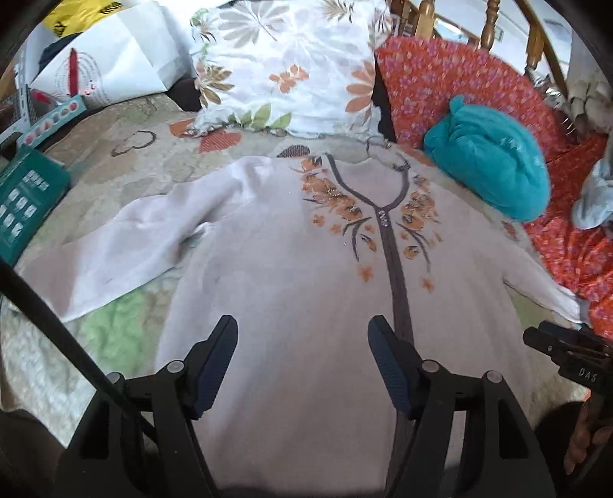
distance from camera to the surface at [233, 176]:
33.5 cm
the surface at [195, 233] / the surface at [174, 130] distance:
32.7 cm
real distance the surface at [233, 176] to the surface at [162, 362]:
27.8 cm
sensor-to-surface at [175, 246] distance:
23.2 cm
